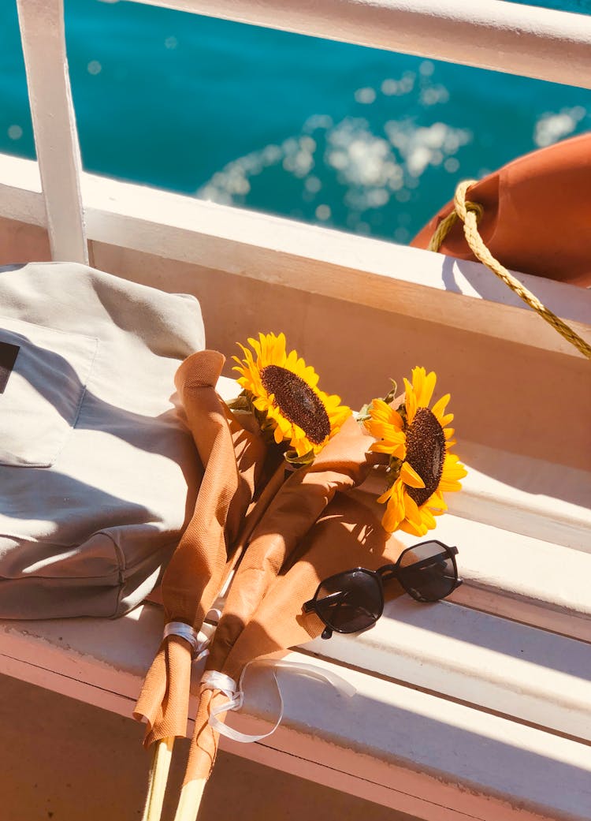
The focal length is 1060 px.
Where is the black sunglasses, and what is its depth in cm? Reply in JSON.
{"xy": [366, 587], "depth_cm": 88.5}
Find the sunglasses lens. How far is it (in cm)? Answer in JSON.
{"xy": [350, 601], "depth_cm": 87.9}
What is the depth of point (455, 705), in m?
0.87
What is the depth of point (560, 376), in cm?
120.4
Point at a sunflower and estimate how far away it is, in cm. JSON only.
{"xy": [416, 455], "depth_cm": 92.1}
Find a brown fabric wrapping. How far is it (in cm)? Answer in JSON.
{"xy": [199, 538], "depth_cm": 86.8}
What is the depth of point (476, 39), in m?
0.93
